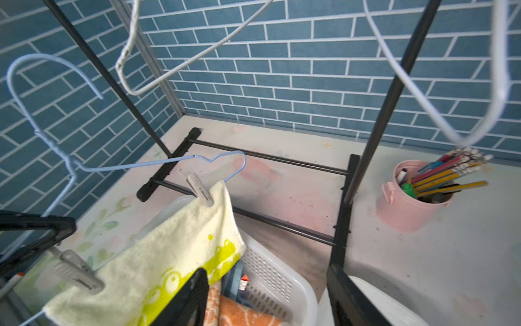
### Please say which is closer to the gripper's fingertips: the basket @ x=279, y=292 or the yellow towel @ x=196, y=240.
yellow towel

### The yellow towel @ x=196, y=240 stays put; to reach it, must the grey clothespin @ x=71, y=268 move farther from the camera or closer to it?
farther

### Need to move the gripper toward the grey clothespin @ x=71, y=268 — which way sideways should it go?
left

